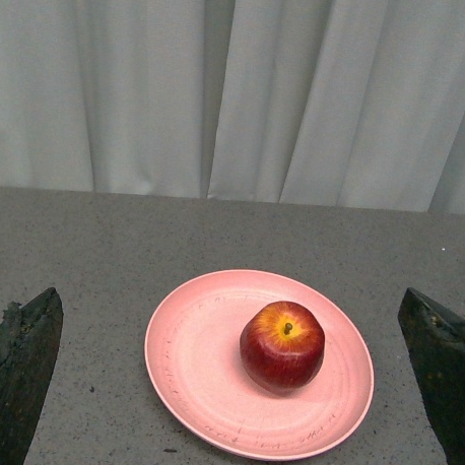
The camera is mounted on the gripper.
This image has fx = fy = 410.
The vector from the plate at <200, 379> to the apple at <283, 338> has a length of 0.097 m.
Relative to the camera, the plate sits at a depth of 0.400 m.
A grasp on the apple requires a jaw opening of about 0.082 m.
